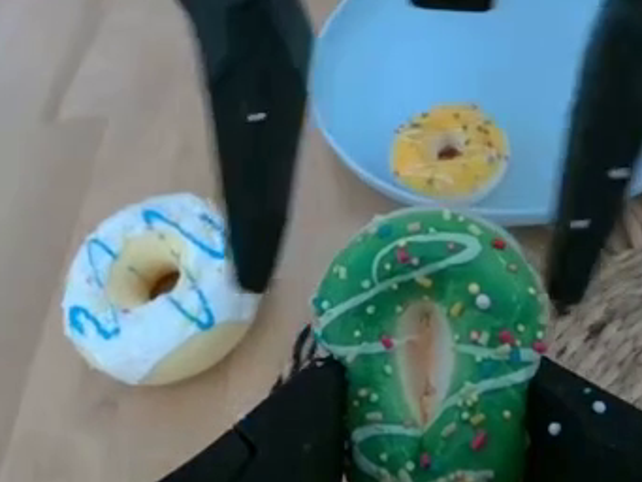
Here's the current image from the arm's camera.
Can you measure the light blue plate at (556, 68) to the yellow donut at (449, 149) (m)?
0.07
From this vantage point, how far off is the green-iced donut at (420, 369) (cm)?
9
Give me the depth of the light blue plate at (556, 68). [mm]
266
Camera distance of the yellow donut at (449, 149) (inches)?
9
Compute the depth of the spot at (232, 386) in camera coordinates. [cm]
24
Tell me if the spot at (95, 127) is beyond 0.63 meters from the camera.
Nope.
